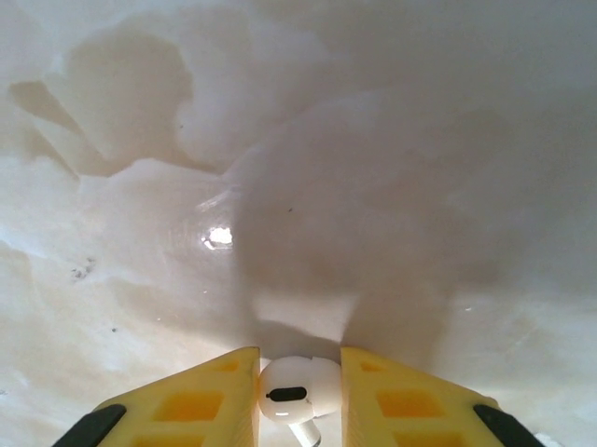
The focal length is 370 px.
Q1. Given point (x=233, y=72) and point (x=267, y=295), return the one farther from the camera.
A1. point (x=267, y=295)

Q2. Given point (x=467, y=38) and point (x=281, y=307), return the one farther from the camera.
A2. point (x=281, y=307)

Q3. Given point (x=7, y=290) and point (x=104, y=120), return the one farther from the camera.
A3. point (x=7, y=290)

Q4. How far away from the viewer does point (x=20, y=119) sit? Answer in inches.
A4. 3.0

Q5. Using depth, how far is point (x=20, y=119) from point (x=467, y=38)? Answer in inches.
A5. 3.4

